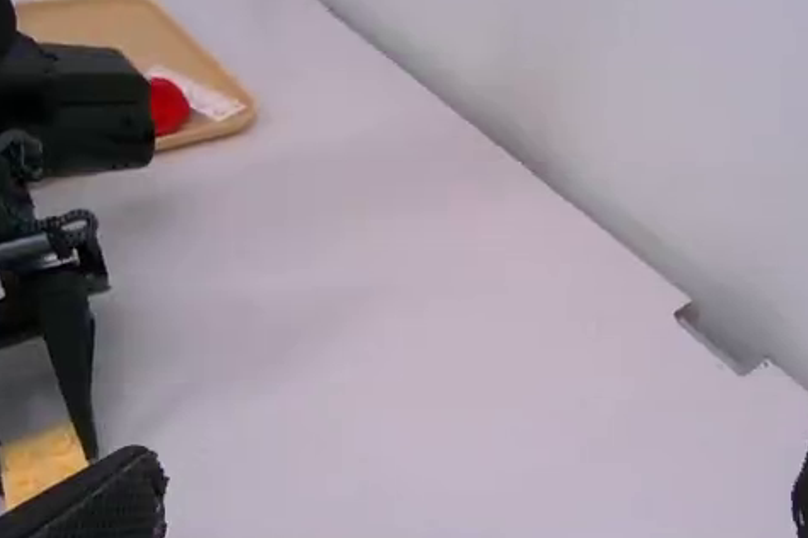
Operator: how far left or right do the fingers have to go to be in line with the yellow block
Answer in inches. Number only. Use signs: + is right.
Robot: -7.8
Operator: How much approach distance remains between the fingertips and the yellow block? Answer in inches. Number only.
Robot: 6.0
